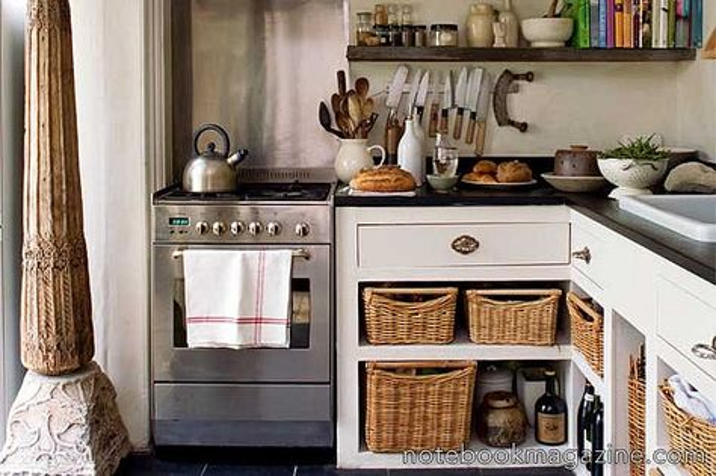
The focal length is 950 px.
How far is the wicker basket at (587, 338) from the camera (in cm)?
286.9
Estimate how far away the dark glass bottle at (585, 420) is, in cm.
298.2
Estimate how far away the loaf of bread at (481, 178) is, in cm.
349.2
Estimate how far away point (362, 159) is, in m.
3.609
